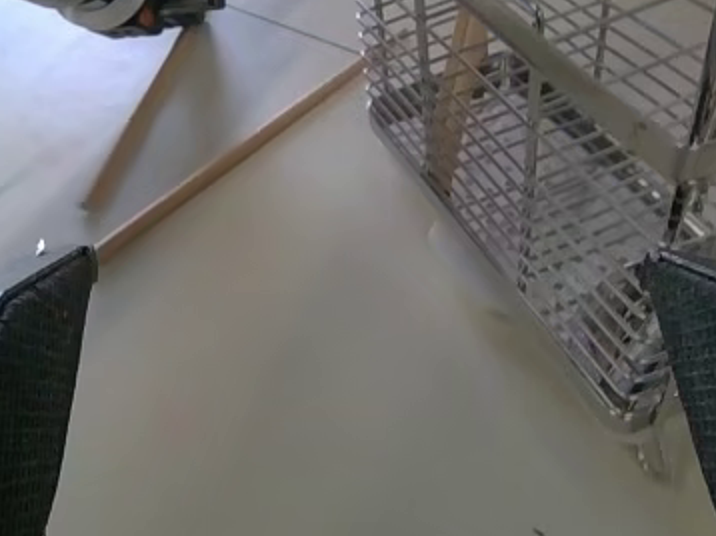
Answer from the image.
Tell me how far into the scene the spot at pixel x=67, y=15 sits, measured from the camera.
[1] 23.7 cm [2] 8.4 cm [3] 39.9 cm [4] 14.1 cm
3
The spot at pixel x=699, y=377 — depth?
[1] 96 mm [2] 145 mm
1
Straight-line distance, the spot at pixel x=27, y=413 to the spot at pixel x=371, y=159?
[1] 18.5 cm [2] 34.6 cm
2
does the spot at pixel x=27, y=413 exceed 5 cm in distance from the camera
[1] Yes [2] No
1
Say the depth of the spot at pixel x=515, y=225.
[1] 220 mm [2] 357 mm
2
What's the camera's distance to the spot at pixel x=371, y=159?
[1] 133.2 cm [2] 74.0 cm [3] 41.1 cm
3
